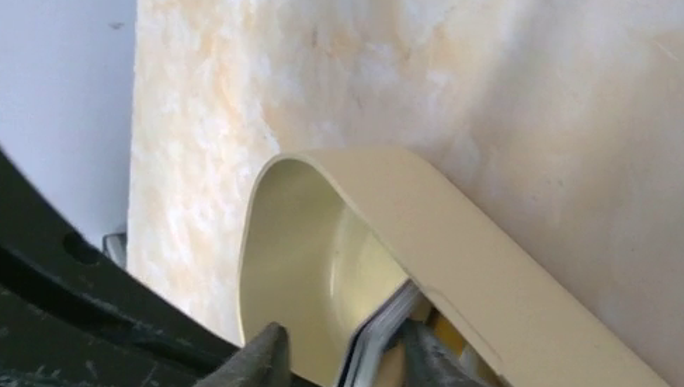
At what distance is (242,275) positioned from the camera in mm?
210

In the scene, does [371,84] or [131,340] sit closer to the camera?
[131,340]

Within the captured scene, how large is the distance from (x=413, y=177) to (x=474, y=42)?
0.041 meters

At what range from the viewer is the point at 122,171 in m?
0.559

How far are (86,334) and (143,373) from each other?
1.5 cm

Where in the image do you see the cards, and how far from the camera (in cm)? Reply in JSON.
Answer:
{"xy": [371, 370], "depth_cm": 14.5}

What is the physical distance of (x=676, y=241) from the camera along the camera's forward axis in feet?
0.418

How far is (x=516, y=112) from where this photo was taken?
0.161 metres

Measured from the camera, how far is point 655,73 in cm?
12.8

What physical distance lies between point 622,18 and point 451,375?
0.286 feet

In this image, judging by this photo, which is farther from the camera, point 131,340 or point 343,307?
point 343,307

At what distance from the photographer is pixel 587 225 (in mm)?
146

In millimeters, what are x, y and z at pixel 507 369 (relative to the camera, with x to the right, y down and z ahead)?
(33, 35, 118)

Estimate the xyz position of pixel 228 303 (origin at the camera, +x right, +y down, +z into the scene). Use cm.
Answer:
(-6.6, 6.4, 35.0)

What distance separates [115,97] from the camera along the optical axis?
1.676ft

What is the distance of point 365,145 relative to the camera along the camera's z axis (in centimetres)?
21.8

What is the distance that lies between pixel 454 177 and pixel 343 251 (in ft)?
0.193

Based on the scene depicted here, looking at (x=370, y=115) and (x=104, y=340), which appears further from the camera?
(x=370, y=115)
